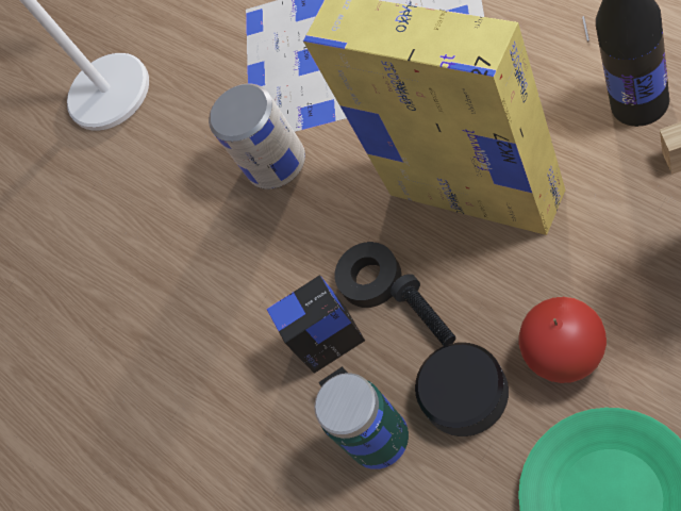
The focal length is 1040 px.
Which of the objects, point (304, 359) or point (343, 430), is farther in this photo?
point (304, 359)

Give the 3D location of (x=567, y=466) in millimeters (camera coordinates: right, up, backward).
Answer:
(205, -190, -939)

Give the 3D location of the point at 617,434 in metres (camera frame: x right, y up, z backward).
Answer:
(0.248, -0.160, -0.933)

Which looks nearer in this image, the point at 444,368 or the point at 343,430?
the point at 343,430

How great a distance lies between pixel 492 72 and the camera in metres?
0.829

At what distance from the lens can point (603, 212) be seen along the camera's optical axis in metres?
1.047

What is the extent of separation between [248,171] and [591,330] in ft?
1.424

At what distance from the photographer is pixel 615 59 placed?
989 millimetres

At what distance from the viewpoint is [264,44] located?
130.3cm

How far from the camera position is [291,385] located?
42.27 inches

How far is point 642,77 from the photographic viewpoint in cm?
100.6

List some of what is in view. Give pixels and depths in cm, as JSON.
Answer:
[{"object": "bolt", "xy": [422, 309], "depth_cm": 104.0}, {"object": "box", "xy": [442, 108], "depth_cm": 91.1}]

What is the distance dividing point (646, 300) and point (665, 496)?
18.9cm

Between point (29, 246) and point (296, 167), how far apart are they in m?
0.356

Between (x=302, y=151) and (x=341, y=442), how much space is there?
0.389 meters

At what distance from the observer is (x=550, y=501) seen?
92.7cm

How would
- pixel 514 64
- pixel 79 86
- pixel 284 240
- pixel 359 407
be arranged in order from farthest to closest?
pixel 79 86, pixel 284 240, pixel 359 407, pixel 514 64

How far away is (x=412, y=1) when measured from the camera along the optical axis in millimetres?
1255
